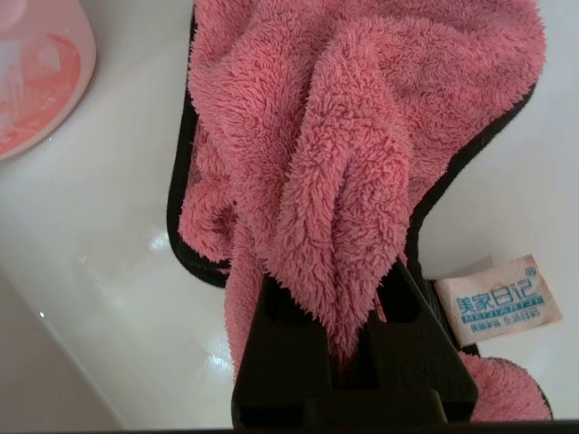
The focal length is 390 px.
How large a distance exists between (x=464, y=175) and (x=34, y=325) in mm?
214

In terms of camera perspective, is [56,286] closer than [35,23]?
No

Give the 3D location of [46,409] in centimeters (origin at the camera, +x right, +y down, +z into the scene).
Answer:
(-11.2, 8.9, 17.9)

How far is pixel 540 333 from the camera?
0.535 feet

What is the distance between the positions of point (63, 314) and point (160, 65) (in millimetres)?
128

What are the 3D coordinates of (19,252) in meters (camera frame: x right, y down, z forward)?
(-0.130, 0.017, 0.187)

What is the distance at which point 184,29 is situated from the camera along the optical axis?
0.166 m

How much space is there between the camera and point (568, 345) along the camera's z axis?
16.2 cm

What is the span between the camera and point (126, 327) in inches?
7.40

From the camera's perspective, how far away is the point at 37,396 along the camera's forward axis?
0.180 metres

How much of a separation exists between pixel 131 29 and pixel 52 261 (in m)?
0.114

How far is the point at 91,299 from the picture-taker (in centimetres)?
18.8

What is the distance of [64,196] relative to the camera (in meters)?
0.182

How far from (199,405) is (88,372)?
0.192 ft

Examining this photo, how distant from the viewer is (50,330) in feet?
0.634

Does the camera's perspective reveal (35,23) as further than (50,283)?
No

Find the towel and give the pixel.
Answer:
(344, 180)
